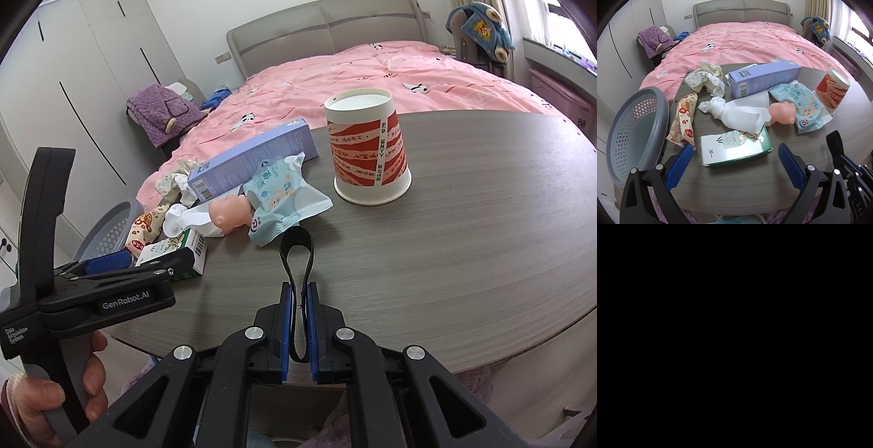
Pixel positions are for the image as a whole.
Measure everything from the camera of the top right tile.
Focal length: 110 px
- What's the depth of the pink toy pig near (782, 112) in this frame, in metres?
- Somewhere near 0.13 m.
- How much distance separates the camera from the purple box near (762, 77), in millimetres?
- Roughly 160 mm from the viewpoint.
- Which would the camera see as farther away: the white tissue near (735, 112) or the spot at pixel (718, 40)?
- The spot at pixel (718, 40) is further away.
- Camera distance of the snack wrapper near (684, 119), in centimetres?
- It's roughly 13 cm from the lens.
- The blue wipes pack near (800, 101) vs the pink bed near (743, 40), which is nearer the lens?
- It looks like the blue wipes pack is nearer.
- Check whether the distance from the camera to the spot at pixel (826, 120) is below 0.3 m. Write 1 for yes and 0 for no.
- 1
